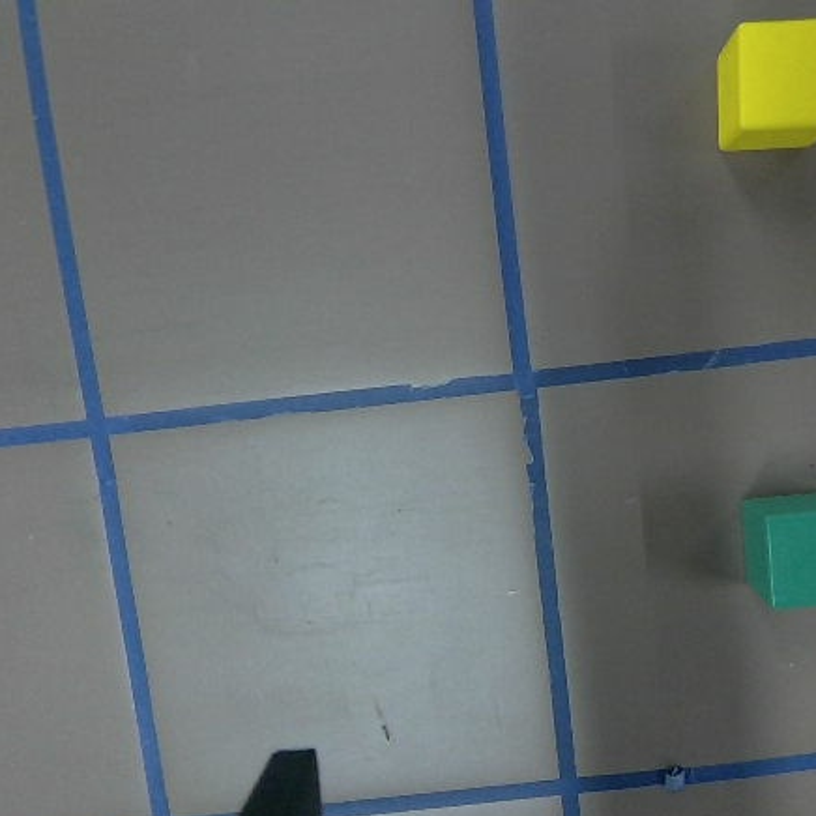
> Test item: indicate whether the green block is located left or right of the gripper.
Right
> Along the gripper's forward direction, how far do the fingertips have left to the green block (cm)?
27.9 cm
